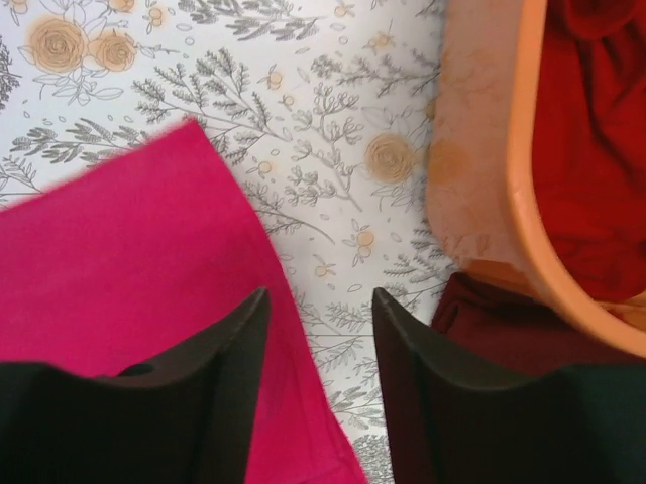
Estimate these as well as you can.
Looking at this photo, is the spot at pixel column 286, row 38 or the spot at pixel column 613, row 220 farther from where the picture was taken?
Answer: The spot at pixel column 286, row 38.
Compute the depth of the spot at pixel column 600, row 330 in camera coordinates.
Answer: 14.4 cm.
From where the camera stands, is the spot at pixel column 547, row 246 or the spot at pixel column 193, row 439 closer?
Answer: The spot at pixel column 193, row 439.
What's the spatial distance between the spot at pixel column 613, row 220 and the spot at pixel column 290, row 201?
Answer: 21.9 cm.
